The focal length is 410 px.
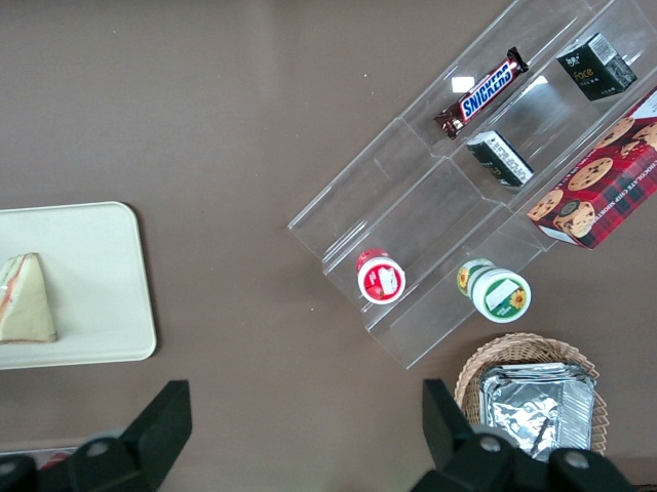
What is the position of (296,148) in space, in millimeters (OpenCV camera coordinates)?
(-57, -140, 597)

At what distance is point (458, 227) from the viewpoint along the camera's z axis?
0.613m

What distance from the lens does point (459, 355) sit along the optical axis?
653mm

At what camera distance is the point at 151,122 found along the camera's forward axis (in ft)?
1.954

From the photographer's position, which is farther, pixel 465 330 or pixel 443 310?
pixel 465 330

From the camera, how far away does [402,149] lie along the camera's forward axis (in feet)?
1.945

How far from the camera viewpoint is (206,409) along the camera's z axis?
0.674 m

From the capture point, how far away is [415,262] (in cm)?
62.0

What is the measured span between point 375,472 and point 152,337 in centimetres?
42.8

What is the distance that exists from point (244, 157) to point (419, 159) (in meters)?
0.257

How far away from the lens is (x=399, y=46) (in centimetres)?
56.9

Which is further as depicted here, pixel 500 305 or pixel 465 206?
pixel 465 206

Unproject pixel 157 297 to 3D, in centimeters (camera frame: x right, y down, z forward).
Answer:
(-28.0, 8.7, 64.5)

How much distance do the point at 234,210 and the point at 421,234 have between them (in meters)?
0.285

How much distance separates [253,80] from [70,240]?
1.221 ft

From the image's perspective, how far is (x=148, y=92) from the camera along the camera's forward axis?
58.9 cm

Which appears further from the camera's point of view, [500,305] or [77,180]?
[77,180]

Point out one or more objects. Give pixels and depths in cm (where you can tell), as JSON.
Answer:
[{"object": "sandwich", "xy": [26, 298]}, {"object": "tray", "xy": [103, 278], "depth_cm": 64.0}]
